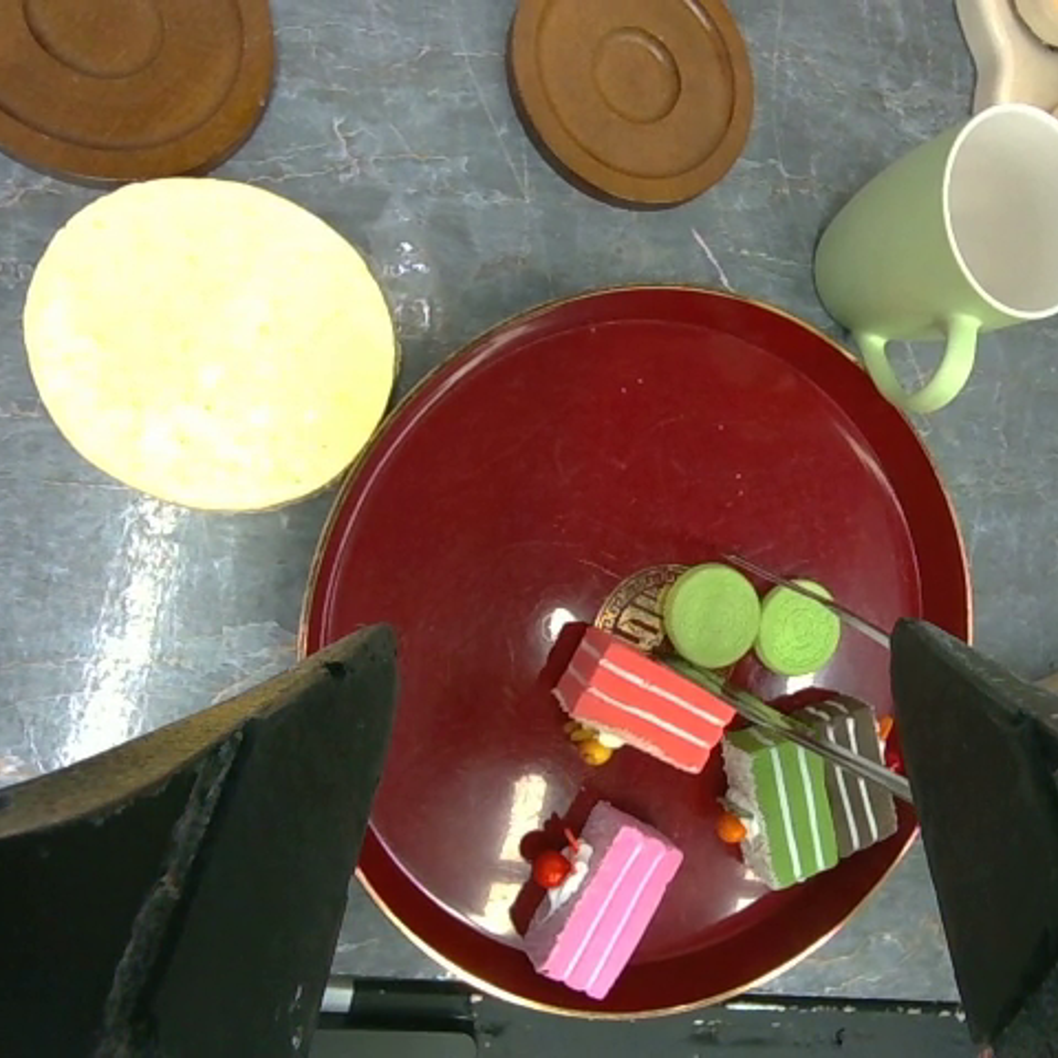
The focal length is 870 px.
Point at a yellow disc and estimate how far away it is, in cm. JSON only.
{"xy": [210, 331], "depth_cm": 27.2}
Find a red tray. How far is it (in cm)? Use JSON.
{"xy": [618, 435], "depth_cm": 36.8}
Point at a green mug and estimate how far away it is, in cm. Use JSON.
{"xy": [975, 236], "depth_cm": 38.5}
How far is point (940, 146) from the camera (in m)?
0.321
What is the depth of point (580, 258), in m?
0.363
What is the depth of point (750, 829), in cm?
37.1
